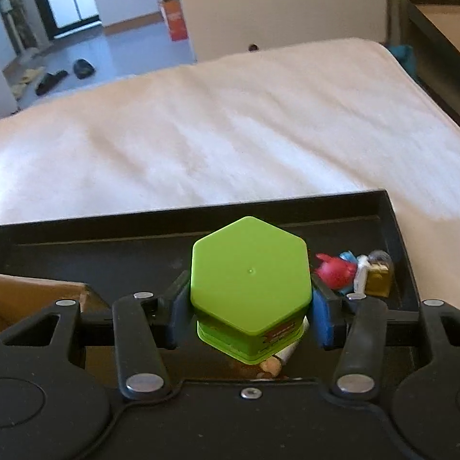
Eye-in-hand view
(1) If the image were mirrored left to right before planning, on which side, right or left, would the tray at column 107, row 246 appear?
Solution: right
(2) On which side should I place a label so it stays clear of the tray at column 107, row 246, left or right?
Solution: right
